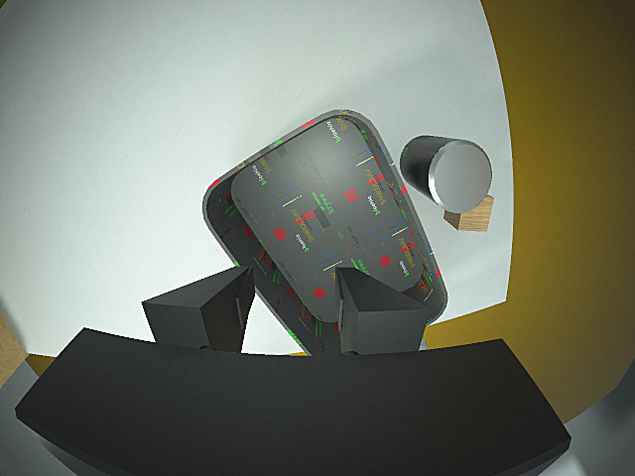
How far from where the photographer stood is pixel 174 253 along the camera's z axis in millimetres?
393

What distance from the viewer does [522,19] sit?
0.774 metres

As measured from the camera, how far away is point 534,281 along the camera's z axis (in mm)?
1325

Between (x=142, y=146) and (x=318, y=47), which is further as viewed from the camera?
(x=142, y=146)

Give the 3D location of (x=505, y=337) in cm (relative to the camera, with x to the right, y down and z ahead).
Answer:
(128.9, 68.3, 149.8)

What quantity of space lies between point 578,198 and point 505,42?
1.009 metres

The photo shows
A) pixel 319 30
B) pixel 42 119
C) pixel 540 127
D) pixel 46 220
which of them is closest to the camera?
pixel 319 30

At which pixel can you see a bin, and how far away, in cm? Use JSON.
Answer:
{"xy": [322, 225], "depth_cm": 37.0}

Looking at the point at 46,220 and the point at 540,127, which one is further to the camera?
the point at 540,127

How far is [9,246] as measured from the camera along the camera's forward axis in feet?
1.307

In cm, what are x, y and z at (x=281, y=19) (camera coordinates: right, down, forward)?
(-4.5, -27.4, 26.7)

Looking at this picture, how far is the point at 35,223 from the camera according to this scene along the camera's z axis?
0.374 meters

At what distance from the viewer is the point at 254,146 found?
333 millimetres

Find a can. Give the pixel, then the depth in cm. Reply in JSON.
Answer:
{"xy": [447, 172], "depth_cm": 23.4}

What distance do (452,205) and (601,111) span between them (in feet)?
6.134

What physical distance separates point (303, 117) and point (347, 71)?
0.081 metres

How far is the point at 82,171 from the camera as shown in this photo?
338 millimetres

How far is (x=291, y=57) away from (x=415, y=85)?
16.0cm

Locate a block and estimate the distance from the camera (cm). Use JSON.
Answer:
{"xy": [472, 217], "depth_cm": 31.5}

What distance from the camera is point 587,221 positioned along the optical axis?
1.167 metres
